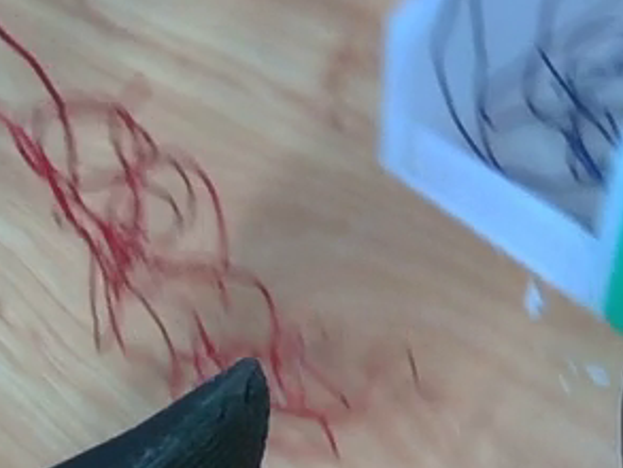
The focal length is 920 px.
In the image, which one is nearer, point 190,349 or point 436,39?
point 436,39

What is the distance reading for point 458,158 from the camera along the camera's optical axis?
0.348m

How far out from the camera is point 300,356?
1.329 feet

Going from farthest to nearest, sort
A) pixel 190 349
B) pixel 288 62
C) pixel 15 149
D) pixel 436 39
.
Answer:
1. pixel 15 149
2. pixel 288 62
3. pixel 190 349
4. pixel 436 39

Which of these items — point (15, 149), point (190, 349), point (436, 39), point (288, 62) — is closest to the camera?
point (436, 39)

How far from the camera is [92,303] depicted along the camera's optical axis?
1.585ft

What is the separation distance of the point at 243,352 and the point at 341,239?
67mm

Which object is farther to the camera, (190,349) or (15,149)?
(15,149)

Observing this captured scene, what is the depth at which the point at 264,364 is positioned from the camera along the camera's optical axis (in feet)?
1.358

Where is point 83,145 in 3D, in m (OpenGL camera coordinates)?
(-0.121, 0.048, -0.536)

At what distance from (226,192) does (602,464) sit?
0.233 meters

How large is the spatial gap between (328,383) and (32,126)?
270mm

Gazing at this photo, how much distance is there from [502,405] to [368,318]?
75mm

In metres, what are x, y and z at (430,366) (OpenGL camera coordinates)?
(0.049, -0.054, -0.370)

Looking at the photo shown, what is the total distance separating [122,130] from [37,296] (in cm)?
9.9

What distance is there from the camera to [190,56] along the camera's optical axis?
0.521m

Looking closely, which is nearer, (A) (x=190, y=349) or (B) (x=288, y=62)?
(A) (x=190, y=349)

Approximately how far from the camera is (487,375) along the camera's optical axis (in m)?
0.355

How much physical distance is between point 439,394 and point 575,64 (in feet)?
0.501

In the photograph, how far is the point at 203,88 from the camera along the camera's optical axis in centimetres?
50.6

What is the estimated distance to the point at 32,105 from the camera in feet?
1.882

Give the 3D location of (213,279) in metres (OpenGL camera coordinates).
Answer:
(-0.044, -0.022, -0.449)

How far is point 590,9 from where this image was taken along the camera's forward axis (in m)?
0.389
